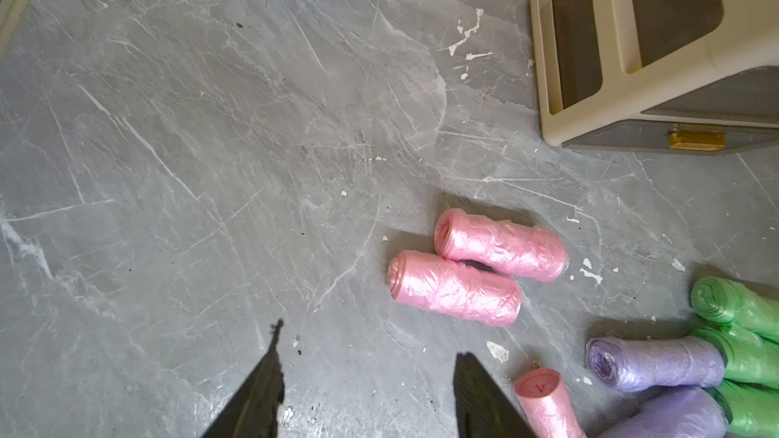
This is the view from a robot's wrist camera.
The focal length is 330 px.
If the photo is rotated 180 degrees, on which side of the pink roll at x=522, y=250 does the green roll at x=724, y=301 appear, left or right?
Left
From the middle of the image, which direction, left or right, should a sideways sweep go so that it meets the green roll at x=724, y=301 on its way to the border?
Right
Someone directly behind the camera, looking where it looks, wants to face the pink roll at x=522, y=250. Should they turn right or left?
Right
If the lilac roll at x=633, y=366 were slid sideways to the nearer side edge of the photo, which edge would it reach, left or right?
Right
